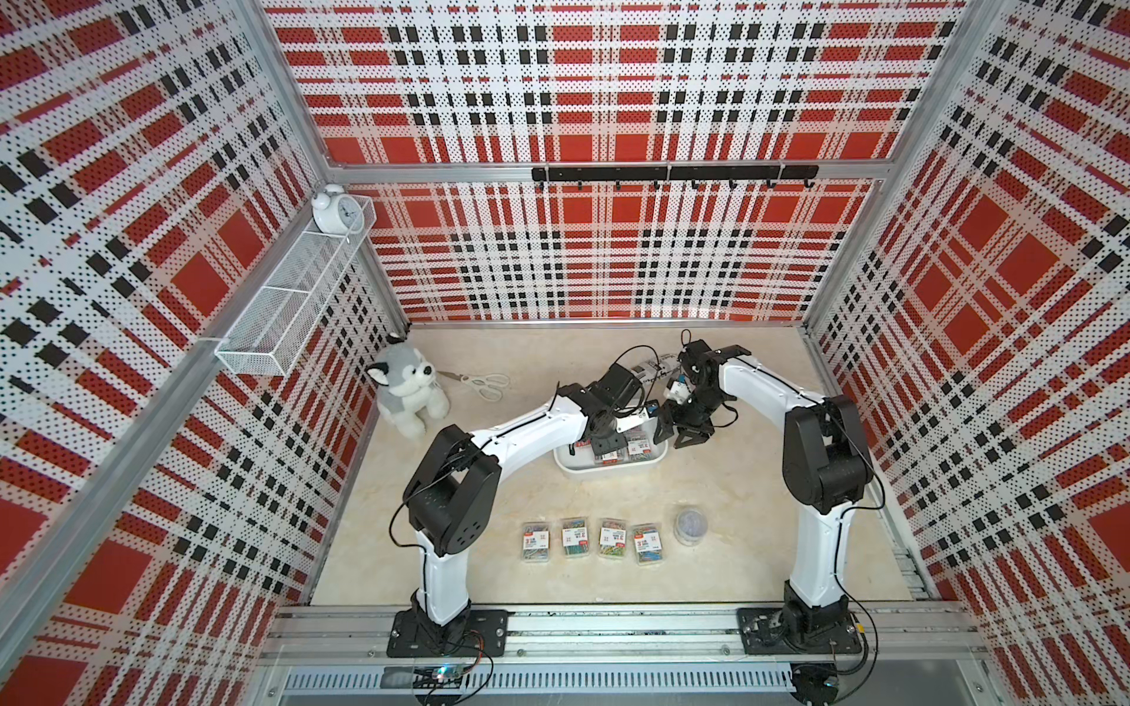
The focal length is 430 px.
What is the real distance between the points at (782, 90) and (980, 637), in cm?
104.0
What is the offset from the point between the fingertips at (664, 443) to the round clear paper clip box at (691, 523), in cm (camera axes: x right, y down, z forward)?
3.7, 14.0, -8.6
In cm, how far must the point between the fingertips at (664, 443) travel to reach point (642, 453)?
5.4
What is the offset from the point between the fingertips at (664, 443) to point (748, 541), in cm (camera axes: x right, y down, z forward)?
15.6, 18.2, -7.1
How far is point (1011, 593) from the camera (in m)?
0.692
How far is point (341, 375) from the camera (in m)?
0.989
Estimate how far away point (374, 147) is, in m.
0.891
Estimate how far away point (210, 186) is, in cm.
65.0
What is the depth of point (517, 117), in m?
0.849
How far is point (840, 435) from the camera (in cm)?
57.9
